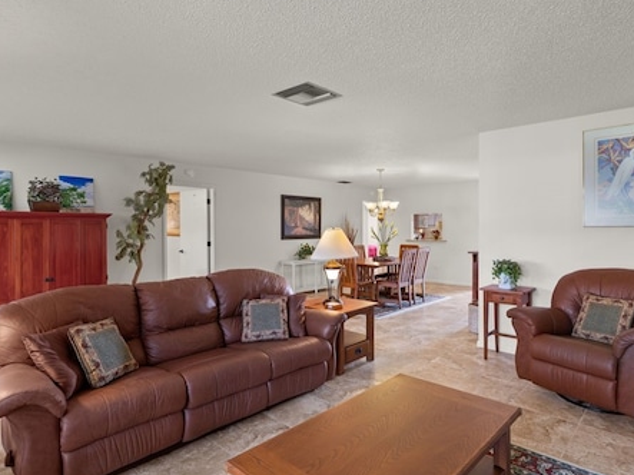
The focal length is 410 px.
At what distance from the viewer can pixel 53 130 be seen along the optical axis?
421 cm

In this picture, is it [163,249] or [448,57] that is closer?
[448,57]

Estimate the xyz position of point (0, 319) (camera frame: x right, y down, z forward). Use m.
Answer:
(-1.75, 0.46, 2.32)

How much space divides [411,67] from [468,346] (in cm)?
308

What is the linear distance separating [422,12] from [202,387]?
2373 millimetres

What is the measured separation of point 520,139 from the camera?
407 cm

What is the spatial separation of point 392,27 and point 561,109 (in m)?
2.24

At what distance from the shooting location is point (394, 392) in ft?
7.15

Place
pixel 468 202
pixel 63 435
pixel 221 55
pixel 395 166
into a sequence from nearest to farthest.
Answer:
1. pixel 63 435
2. pixel 221 55
3. pixel 395 166
4. pixel 468 202

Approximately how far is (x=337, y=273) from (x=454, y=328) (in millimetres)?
2157

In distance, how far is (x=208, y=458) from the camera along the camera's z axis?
92.6 inches

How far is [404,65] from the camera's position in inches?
101

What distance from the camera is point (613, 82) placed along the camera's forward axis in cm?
283

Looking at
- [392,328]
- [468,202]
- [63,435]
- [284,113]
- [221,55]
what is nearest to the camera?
[63,435]

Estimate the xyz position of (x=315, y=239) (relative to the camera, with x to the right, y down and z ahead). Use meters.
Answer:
(-0.01, 0.05, 8.45)

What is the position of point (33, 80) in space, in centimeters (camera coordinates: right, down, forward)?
(-193, -107, 285)

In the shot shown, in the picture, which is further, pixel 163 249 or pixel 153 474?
pixel 163 249

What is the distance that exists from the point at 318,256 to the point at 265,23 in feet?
7.14

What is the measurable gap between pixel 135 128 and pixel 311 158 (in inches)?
96.3

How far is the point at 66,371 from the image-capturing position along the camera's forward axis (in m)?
2.18

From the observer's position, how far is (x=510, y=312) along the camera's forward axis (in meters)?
3.31

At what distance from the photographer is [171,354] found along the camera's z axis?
2.83 metres

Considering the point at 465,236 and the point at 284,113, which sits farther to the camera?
the point at 465,236
